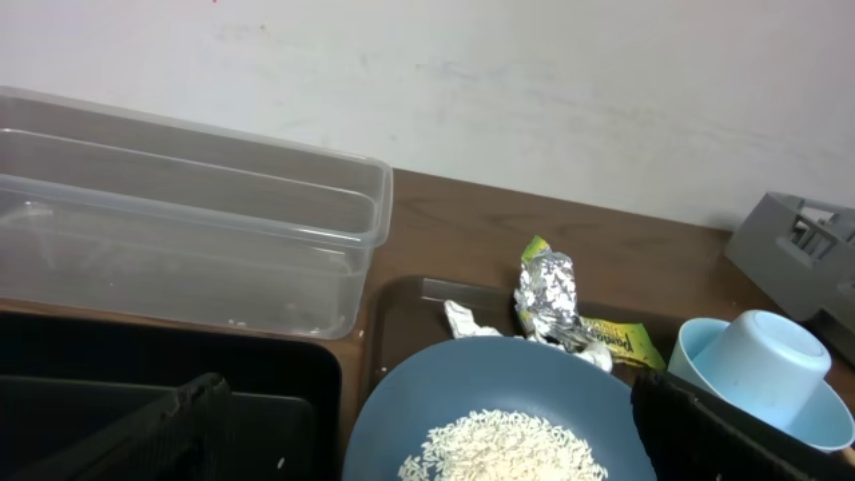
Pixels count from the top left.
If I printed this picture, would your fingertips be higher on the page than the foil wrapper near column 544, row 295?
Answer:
no
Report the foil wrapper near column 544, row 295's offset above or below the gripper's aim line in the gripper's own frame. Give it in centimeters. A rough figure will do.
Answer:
13 down
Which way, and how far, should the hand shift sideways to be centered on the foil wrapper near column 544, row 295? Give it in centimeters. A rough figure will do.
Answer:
10 to the right
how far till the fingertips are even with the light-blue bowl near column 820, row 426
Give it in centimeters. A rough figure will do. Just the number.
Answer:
15
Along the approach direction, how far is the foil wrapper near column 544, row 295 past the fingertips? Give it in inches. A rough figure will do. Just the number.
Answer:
9
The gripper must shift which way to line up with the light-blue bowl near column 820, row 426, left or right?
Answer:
right
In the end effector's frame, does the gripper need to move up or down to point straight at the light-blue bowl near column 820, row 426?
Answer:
down
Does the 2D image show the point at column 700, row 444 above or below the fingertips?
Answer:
below
